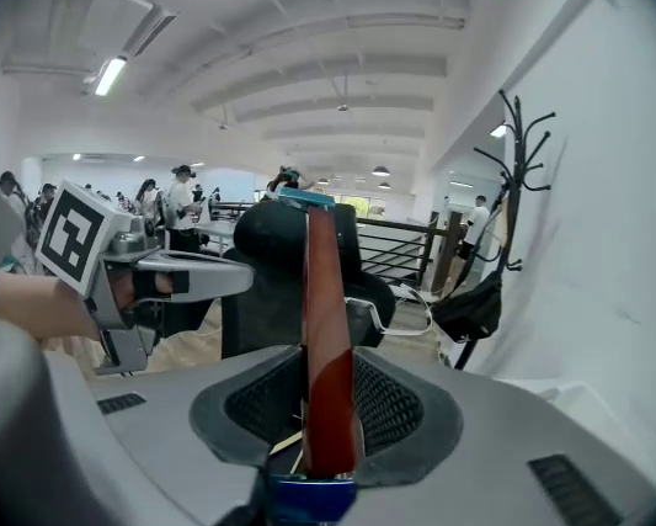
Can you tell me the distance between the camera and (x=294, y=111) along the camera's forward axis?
3.75 m

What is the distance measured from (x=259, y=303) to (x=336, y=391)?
458 mm

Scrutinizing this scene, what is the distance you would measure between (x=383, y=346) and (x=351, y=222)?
1.57m

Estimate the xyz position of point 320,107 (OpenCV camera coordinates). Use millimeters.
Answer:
(-172, -3616, 3584)

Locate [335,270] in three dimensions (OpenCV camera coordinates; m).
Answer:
(0.005, 0.005, 0.134)

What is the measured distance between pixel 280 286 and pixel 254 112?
215.11 inches

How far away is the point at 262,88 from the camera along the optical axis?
9.093 feet

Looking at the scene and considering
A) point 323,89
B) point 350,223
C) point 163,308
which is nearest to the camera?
point 163,308

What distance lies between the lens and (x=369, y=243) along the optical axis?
2.63 meters

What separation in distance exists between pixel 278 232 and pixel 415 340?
179.4cm

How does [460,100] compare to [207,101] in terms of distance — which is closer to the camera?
[460,100]

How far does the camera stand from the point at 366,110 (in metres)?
3.48

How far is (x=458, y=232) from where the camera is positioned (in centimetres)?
207.0

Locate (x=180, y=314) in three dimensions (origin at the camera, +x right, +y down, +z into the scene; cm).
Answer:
(-15.6, 5.6, 16.6)

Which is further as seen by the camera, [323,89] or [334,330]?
[323,89]

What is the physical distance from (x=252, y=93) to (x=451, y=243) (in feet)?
15.16

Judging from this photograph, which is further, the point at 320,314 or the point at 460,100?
the point at 460,100

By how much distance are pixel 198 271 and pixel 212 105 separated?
558.4 centimetres

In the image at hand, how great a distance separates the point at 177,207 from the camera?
189.8 centimetres

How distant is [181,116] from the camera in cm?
310.6

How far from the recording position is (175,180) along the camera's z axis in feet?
6.20

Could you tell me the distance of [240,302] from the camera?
0.53m

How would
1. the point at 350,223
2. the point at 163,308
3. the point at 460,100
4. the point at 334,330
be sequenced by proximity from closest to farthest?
the point at 334,330, the point at 163,308, the point at 350,223, the point at 460,100
